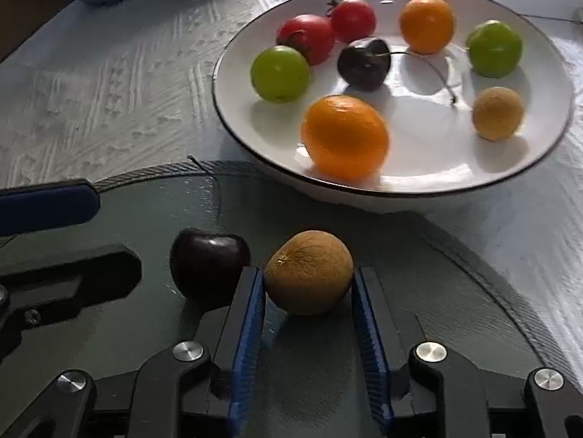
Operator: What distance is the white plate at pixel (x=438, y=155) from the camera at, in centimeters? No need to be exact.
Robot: About 17 cm from the camera.
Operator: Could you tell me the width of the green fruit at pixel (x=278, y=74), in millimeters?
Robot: 30 mm, roughly.
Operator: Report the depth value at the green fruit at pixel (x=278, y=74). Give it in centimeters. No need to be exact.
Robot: About 19 cm from the camera.
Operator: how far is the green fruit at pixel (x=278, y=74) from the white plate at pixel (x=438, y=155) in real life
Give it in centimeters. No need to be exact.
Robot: About 8 cm apart.
